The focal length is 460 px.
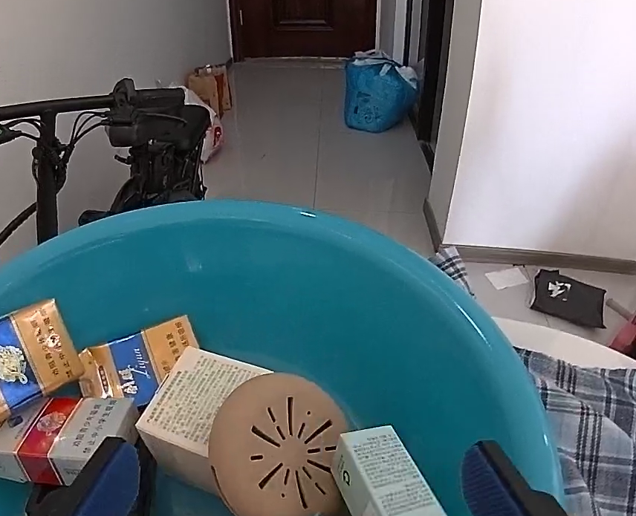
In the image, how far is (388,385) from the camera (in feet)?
0.81

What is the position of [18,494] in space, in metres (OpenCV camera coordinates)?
(-0.184, 0.139, 0.207)

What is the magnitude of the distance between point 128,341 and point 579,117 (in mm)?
1434

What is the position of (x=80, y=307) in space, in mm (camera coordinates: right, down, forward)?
(-159, 29, 276)

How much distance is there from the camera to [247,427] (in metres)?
0.19

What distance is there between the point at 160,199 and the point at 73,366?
0.93m

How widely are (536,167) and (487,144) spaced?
0.20m

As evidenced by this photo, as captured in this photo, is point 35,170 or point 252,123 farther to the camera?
point 252,123

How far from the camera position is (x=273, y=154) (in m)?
2.24

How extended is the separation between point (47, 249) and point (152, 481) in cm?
16.5

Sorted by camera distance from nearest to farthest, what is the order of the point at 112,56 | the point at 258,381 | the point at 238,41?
the point at 258,381 → the point at 112,56 → the point at 238,41

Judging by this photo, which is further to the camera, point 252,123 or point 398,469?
point 252,123

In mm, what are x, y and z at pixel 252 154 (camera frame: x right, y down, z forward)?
(-325, -529, 2253)

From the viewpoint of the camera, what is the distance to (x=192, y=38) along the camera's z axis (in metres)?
2.62

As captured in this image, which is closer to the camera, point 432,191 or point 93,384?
point 93,384

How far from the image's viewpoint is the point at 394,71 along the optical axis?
2341 millimetres

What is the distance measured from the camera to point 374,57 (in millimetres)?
2555

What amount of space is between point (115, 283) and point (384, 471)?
8.24 inches

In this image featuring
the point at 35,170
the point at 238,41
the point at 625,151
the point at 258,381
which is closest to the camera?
the point at 258,381

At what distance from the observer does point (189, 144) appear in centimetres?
128.7

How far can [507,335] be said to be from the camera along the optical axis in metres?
0.34

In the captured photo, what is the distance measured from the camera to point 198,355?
0.24 metres
